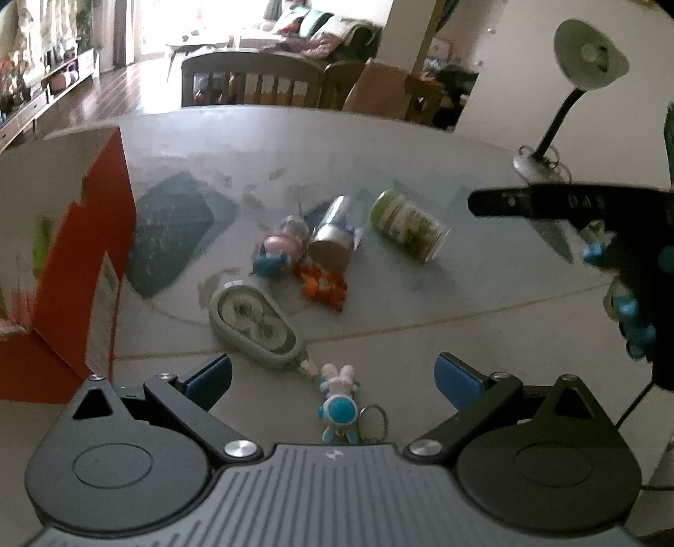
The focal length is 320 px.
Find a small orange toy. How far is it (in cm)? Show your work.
Location: (324, 287)
Opposite edges: (298, 278), (346, 295)
Size in the image = √((346 − 298)² + (295 − 278)²) = 51 px
Real size ≈ 4.4 cm
Depth = focal length × real size / size in the image = 320 × 4.4 / 51 = 27.6 cm
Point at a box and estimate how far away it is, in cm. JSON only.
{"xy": [73, 228], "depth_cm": 14.3}
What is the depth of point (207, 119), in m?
0.45
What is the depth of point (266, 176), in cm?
37.5
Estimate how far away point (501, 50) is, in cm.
81.6
